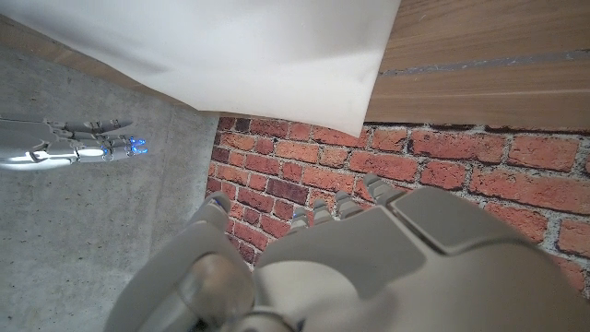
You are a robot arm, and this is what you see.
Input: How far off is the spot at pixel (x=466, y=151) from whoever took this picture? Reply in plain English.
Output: The spot at pixel (x=466, y=151) sits 47.4 centimetres from the camera.
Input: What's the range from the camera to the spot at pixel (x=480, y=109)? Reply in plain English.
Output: Measured from the camera, the spot at pixel (x=480, y=109) is 38.2 centimetres away.
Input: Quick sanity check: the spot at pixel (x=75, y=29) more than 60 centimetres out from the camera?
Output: No
